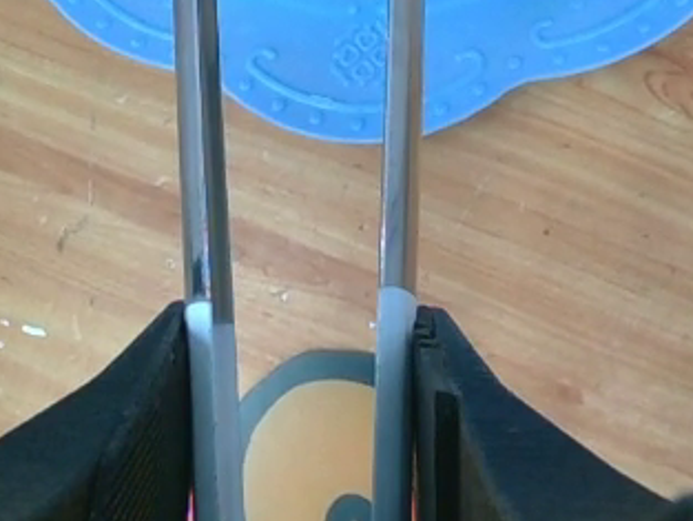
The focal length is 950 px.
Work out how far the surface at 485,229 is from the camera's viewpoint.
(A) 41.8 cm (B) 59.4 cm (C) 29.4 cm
(C) 29.4 cm

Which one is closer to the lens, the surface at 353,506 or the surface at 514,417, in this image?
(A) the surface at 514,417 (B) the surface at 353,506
(A) the surface at 514,417

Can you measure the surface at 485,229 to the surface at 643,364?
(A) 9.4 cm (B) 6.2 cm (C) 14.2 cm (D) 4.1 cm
(B) 6.2 cm

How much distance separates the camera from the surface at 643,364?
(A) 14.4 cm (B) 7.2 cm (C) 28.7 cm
(C) 28.7 cm

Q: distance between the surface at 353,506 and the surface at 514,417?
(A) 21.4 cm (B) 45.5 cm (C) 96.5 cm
(A) 21.4 cm

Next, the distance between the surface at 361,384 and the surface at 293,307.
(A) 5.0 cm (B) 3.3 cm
(B) 3.3 cm

